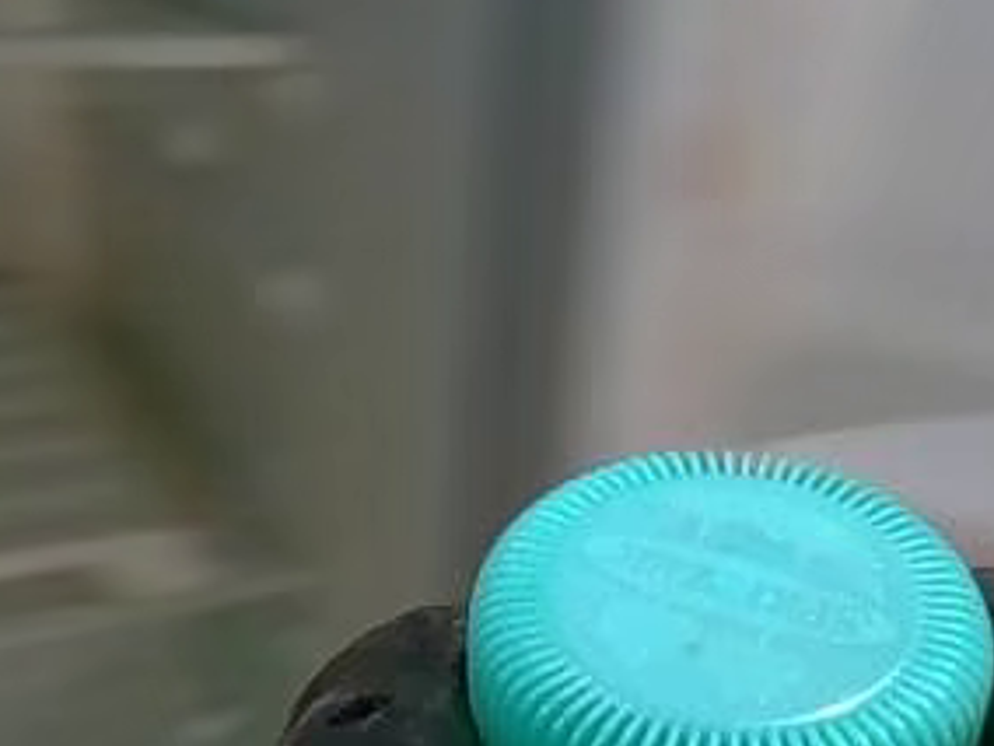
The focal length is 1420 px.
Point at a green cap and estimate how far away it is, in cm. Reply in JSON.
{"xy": [726, 653], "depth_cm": 8.0}
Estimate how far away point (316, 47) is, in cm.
36.8
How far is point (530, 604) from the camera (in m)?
0.084
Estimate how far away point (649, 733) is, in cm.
7.5
